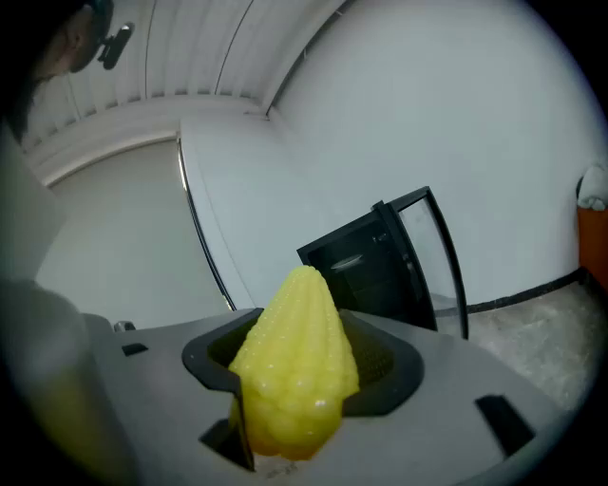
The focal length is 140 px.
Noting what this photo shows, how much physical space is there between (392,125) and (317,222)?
943 mm

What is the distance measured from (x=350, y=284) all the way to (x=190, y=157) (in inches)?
57.45

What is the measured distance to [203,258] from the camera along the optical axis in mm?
900

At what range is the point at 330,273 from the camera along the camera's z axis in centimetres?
70.0

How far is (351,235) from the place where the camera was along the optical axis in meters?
0.561

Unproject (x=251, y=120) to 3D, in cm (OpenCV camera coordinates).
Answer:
(-59.5, -135.1, 126.2)

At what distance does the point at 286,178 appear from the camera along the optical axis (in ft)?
4.062

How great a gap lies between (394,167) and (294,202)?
0.811 metres

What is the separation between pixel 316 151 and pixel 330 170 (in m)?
0.235

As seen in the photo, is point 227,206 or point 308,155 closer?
point 227,206

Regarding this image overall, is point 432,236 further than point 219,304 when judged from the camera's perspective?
No

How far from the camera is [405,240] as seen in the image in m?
0.391

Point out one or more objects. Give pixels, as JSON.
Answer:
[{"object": "corn", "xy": [293, 365]}]

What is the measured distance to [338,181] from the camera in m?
1.152

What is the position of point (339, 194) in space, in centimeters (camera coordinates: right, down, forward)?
(30.0, -40.7, 118.4)

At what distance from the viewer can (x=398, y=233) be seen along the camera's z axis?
1.313 feet

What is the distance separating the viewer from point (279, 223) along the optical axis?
3.487 feet

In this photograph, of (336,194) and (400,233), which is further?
(336,194)
